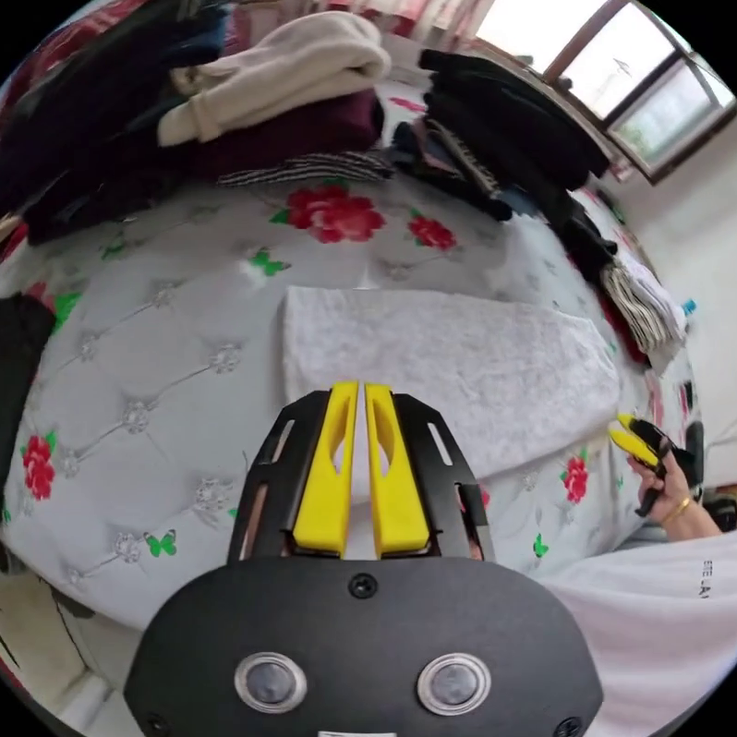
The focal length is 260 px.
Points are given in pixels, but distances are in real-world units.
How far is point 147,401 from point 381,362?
10.14 inches

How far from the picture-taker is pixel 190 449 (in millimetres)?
209

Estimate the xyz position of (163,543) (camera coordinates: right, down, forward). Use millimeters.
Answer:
(-200, 165, 167)

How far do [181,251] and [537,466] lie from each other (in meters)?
0.559

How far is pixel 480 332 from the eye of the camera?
0.348m

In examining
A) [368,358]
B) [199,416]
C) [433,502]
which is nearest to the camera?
[433,502]

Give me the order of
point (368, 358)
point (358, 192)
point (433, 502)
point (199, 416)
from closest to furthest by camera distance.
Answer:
point (433, 502)
point (199, 416)
point (368, 358)
point (358, 192)

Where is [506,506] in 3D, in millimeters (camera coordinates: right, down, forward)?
(173, 170, 270)

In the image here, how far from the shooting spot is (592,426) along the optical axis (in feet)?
1.167

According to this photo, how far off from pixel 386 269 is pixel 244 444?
0.273m

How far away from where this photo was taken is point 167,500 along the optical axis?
7.28 inches

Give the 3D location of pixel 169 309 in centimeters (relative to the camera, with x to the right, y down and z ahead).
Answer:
(-22.6, -7.0, 24.2)

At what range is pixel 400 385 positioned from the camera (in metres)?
0.287

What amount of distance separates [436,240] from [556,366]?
290mm

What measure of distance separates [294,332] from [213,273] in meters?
0.129

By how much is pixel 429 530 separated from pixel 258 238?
359 millimetres

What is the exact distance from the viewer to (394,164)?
424 millimetres

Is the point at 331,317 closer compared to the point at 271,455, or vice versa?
the point at 271,455

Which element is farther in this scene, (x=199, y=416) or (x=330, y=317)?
(x=330, y=317)

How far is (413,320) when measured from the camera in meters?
0.320

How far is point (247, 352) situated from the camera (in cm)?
25.3

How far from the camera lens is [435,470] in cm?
7.8

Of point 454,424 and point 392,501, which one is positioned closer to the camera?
point 392,501
